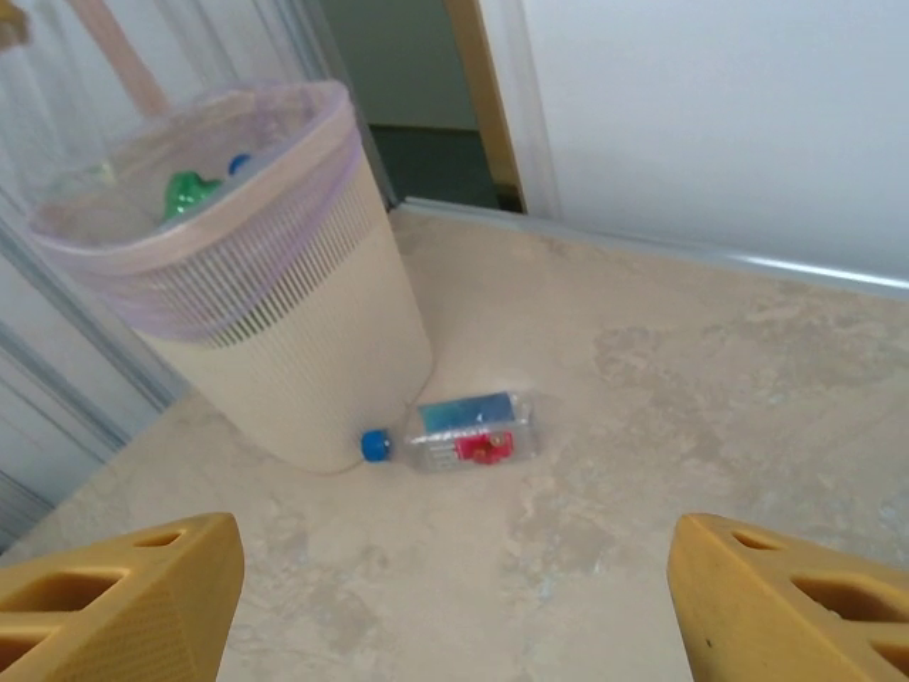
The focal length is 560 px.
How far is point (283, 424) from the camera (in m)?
0.50
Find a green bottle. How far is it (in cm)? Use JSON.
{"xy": [186, 192], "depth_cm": 54.4}
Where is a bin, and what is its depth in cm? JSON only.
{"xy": [286, 327], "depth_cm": 43.3}
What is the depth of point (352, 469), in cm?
56.1
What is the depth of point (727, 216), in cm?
67.9
